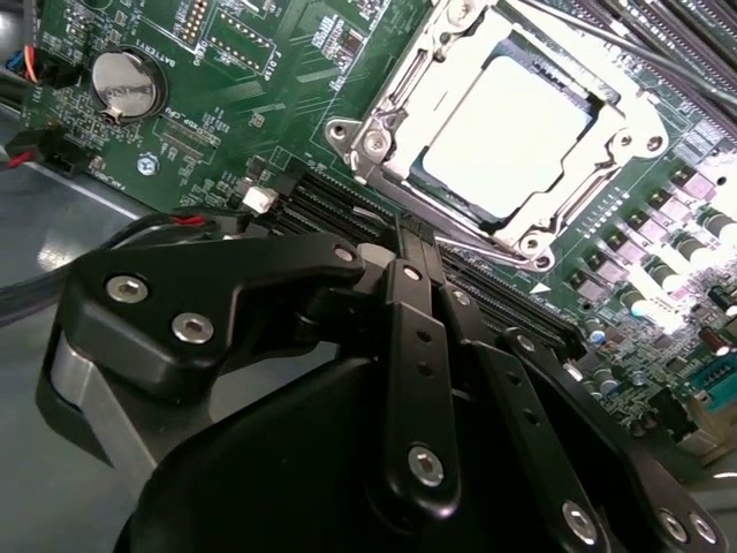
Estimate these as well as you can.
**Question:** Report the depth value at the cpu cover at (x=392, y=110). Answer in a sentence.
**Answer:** As far as I can tell, the cpu cover at (x=392, y=110) is 147 millimetres from the camera.

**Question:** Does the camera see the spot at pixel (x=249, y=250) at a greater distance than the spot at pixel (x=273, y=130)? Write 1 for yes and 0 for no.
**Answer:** 0

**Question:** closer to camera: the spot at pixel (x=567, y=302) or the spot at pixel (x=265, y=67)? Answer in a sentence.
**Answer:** Of the spot at pixel (x=567, y=302) and the spot at pixel (x=265, y=67), nearest the camera position is the spot at pixel (x=265, y=67).

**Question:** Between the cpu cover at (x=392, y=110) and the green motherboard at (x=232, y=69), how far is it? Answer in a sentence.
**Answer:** The green motherboard at (x=232, y=69) and the cpu cover at (x=392, y=110) sit about 54 millimetres from each other.

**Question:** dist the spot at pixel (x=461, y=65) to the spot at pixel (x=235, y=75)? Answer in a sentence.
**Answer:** The distance of the spot at pixel (x=461, y=65) from the spot at pixel (x=235, y=75) is about 73 millimetres.

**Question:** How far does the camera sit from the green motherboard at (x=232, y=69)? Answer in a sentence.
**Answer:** Seen from the camera, the green motherboard at (x=232, y=69) lies at a depth of 148 millimetres.

